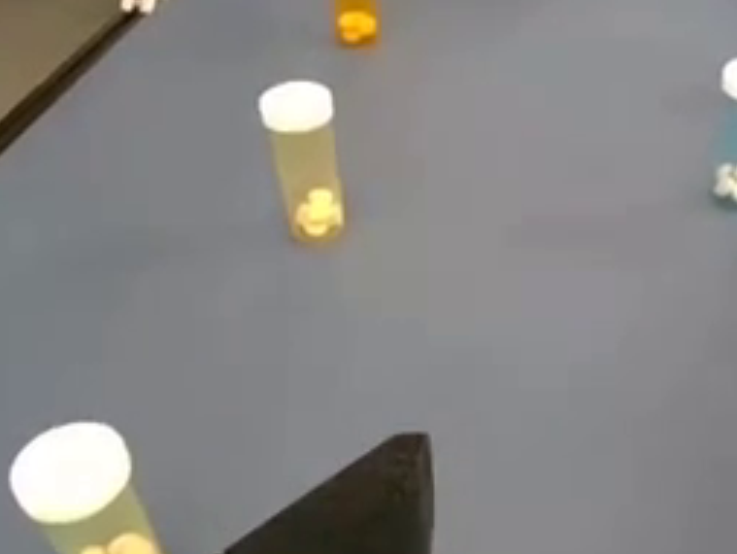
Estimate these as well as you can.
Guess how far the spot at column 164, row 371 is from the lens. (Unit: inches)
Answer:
14 inches
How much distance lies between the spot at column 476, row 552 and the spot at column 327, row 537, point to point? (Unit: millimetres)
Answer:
218 millimetres
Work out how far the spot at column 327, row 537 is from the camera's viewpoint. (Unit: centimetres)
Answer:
8 centimetres
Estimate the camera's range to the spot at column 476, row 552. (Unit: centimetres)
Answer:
28 centimetres
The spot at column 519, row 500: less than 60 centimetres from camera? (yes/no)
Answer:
yes
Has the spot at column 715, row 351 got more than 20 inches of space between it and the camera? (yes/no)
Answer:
no
